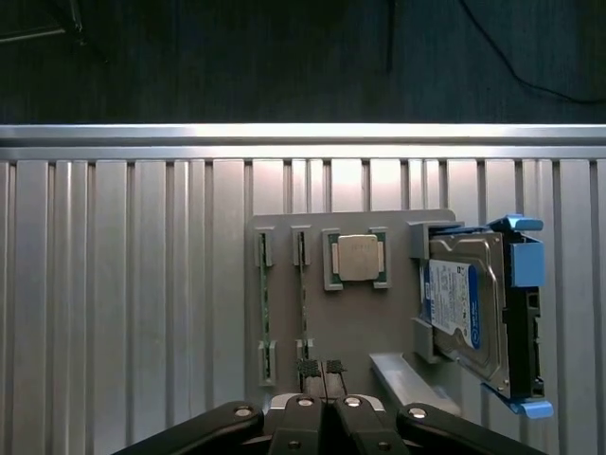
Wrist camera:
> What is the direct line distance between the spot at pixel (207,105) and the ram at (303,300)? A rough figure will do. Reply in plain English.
Straight-line distance, the spot at pixel (207,105) to the ram at (303,300): 104 cm.
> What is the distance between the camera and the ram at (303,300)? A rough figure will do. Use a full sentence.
The ram at (303,300) is at a depth of 36 cm.
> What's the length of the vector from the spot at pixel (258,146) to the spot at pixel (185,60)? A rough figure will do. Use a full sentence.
In the real scene, the spot at pixel (258,146) and the spot at pixel (185,60) are separated by 104 cm, point to point.
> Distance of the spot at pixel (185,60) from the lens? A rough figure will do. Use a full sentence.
In this image, the depth of the spot at pixel (185,60) is roughly 123 cm.
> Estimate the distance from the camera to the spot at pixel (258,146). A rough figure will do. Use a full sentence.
The distance between the camera and the spot at pixel (258,146) comes out to 38 cm.
